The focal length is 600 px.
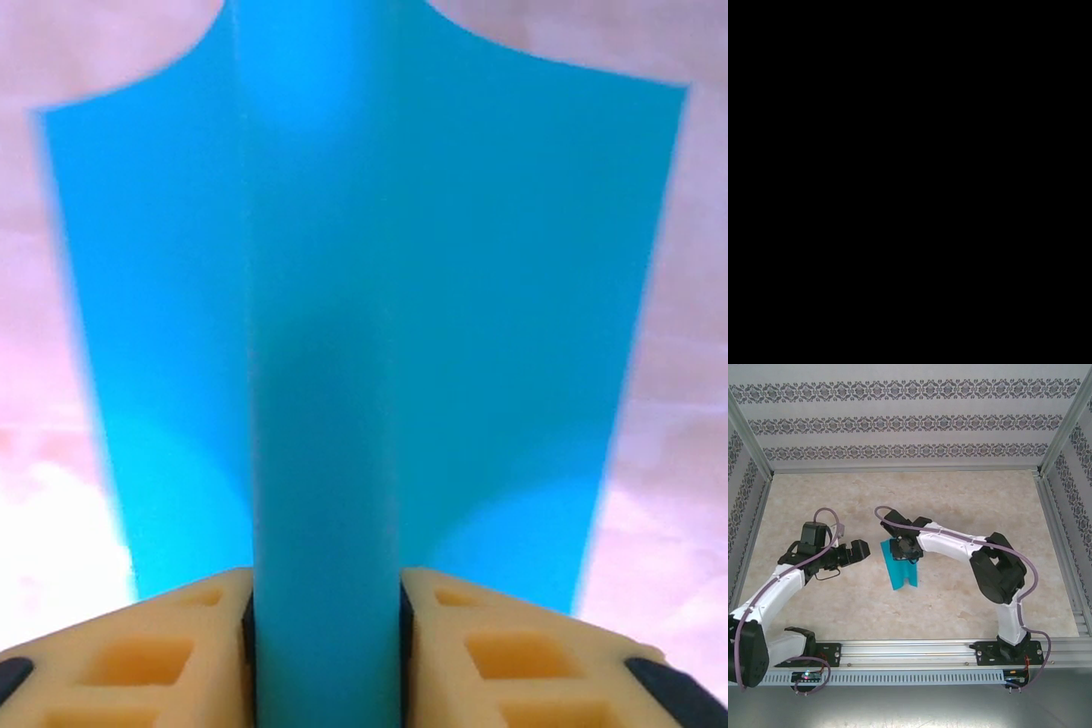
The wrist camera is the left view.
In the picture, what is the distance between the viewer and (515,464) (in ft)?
0.418

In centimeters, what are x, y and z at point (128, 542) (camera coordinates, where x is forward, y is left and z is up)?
(13.9, 5.7, -4.3)

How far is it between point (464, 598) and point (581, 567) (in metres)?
0.065

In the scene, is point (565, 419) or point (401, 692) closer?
point (401, 692)

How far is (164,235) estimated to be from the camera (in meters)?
0.127

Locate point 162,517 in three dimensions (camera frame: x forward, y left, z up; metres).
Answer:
(0.136, 0.047, -0.036)

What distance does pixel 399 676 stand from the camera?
0.074 meters

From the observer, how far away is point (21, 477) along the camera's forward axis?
139 millimetres

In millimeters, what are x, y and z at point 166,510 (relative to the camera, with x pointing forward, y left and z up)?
(136, 46, -34)

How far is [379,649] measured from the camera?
7.1 cm

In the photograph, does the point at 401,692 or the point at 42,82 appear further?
the point at 42,82

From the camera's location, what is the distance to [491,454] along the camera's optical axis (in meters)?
0.127

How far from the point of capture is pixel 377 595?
0.070m

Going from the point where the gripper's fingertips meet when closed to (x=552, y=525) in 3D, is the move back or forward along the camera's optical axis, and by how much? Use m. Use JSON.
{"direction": "forward", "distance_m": 0.037}

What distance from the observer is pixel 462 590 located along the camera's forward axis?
81 mm

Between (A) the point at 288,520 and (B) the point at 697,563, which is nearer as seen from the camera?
(A) the point at 288,520

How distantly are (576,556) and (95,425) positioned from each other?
0.113 meters

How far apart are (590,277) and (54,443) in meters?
0.126

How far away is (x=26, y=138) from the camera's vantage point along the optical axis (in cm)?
12.8

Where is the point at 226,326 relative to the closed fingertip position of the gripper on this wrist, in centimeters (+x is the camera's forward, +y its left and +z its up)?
(3.5, 2.4, 4.4)

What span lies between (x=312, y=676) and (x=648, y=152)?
0.364 ft

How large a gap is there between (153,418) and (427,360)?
0.205 feet

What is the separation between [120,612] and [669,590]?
0.376 feet

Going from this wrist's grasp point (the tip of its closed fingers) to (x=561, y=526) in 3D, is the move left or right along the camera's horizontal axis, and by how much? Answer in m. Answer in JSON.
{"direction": "right", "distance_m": 0.047}

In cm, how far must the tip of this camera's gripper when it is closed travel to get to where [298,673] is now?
2.3
